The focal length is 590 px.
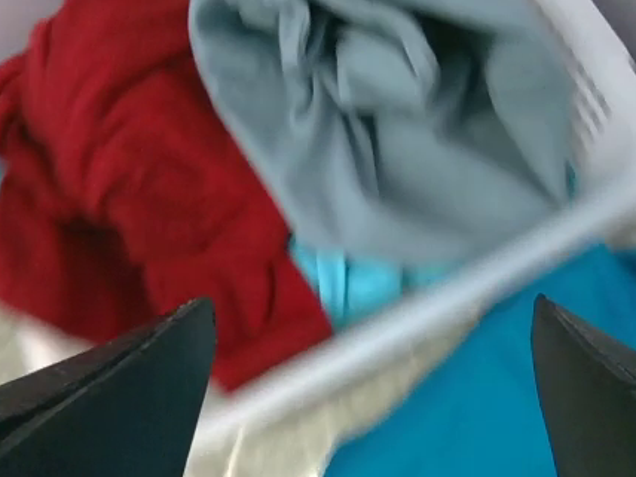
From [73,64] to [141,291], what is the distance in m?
0.140

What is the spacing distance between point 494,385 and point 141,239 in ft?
0.696

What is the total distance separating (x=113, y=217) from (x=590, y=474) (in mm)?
287

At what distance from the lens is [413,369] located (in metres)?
0.366

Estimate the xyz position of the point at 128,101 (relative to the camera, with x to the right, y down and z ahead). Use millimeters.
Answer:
(-98, -72, 319)

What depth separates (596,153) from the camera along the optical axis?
0.280 m

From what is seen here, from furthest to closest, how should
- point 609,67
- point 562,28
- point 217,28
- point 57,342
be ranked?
point 57,342 > point 217,28 > point 562,28 > point 609,67

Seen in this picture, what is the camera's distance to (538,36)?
26.1 cm

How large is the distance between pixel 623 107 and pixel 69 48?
28.3 cm

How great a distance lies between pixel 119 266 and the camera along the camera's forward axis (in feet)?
1.253

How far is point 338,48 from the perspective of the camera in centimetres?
28.8

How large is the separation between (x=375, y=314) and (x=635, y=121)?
16.9 cm

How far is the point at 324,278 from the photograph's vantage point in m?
0.343

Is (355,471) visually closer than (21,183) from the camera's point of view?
Yes

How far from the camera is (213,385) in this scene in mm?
337

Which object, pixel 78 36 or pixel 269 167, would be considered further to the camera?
pixel 78 36

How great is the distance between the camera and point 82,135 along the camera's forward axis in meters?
0.322

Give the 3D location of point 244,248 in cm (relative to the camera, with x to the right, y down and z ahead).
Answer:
(-4.2, 0.6, 34.7)

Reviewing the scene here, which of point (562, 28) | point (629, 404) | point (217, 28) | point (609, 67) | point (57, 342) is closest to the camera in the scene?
point (629, 404)

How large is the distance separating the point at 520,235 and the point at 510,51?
0.092 m

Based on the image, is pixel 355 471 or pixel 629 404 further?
pixel 355 471

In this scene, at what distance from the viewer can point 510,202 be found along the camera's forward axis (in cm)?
29.8

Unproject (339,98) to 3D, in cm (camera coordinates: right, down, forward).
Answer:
(1.2, -7.2, 30.3)
